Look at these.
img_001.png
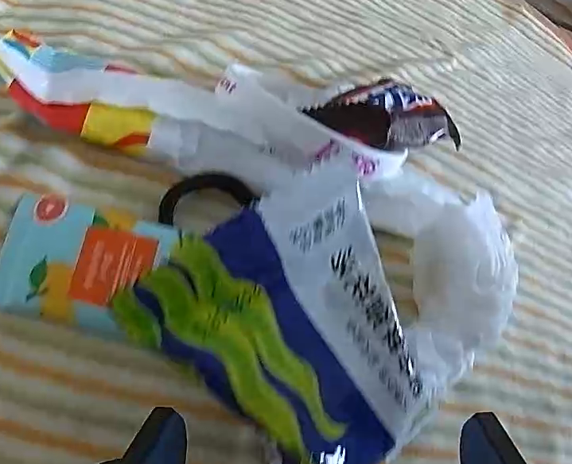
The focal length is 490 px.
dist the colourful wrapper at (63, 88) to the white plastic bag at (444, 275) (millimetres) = 137
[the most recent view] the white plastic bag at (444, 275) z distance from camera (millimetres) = 144
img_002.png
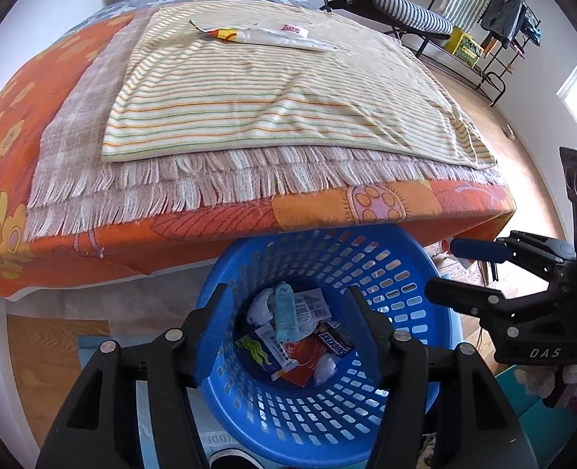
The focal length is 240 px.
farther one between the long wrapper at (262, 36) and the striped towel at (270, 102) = long wrapper
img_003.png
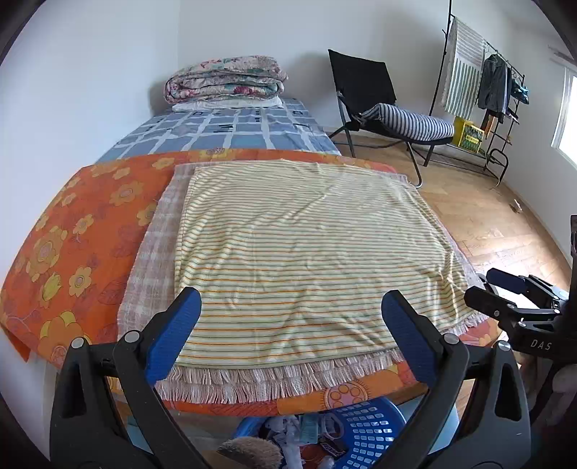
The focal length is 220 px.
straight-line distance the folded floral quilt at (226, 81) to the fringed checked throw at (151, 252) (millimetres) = 1157
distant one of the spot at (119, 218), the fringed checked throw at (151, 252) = spot at (119, 218)
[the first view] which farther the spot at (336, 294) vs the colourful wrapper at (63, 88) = colourful wrapper at (63, 88)
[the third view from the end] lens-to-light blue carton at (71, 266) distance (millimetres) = 133
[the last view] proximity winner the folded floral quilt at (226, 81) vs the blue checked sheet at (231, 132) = blue checked sheet
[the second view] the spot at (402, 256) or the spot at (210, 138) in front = spot at (210, 138)
